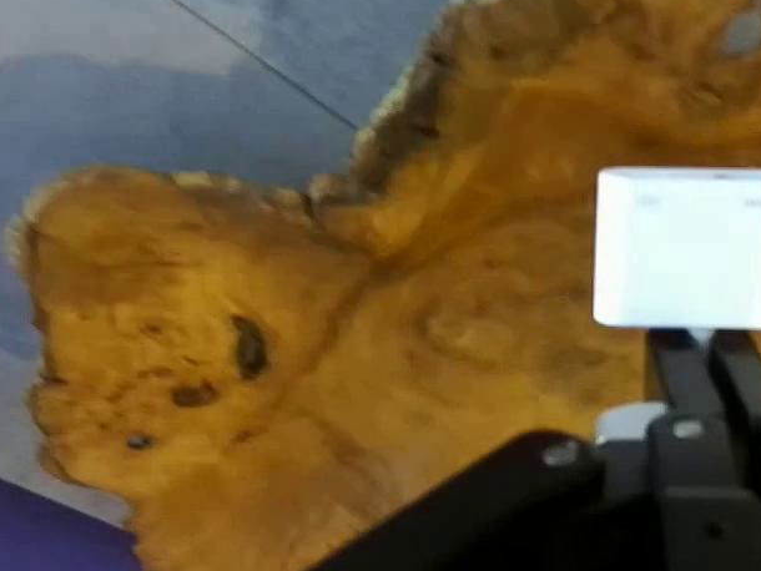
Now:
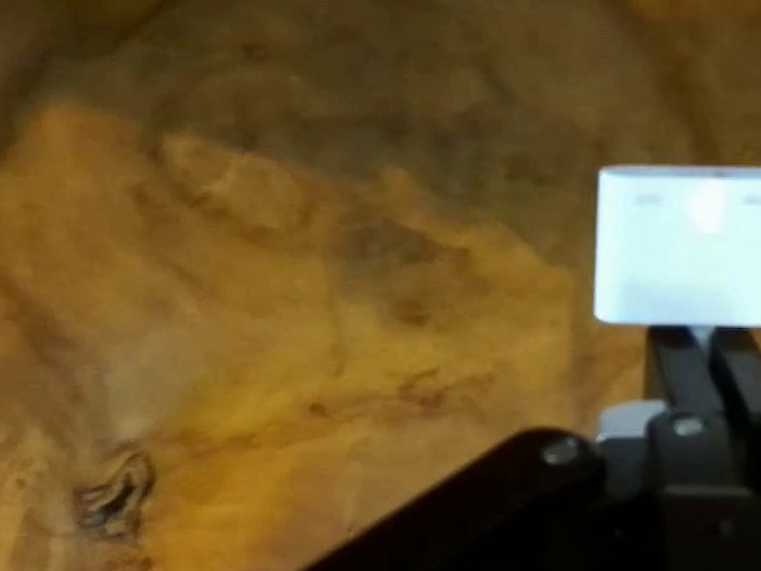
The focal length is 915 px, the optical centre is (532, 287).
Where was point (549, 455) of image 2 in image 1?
on the gripper
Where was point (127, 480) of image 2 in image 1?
hidden
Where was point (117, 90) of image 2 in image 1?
[400, 296]
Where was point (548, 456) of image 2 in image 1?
on the gripper
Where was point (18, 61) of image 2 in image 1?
[341, 292]
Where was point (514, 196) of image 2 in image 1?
hidden
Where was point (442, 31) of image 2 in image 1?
hidden
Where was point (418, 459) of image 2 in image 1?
hidden
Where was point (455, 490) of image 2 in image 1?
on the gripper
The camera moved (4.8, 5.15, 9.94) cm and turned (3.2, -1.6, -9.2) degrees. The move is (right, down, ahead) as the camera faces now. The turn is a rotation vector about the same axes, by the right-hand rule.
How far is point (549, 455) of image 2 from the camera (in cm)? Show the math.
Same point in image 1: it moves with the camera, so can't triangulate
Estimated depth ≈ 11.9 cm
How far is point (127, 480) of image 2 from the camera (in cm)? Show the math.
Same point in image 1: hidden, so can't triangulate
Estimated depth ≈ 23.2 cm
